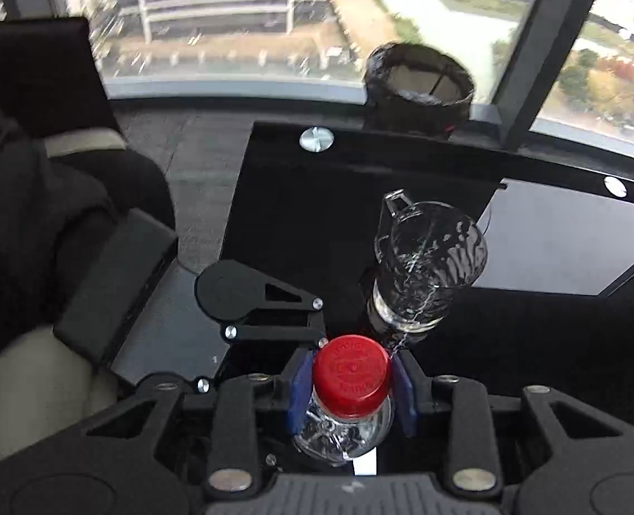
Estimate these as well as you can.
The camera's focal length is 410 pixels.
Find the red cap and give the pixel.
=> (351, 374)
